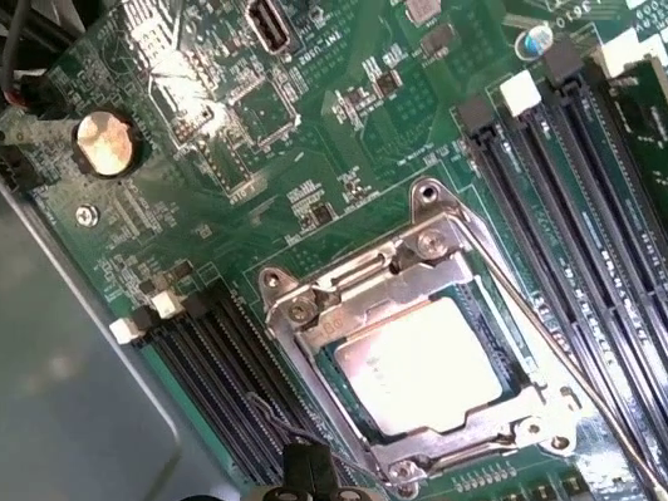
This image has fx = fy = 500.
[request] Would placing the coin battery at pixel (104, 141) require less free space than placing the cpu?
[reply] Yes.
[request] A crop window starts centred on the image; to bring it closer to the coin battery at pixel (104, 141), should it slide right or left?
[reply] Left.
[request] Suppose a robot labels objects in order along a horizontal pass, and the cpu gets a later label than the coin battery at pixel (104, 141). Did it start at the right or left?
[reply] Left.
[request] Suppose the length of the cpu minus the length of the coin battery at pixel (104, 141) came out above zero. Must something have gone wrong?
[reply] No.
